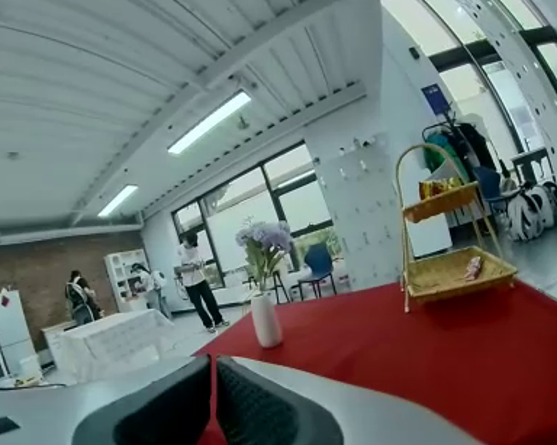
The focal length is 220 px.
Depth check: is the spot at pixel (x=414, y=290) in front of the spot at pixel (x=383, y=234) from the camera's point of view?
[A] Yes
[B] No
[A] Yes
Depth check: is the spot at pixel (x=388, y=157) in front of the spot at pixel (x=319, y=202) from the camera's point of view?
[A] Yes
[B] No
[A] Yes
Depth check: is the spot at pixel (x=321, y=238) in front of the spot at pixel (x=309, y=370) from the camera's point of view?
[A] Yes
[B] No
[B] No
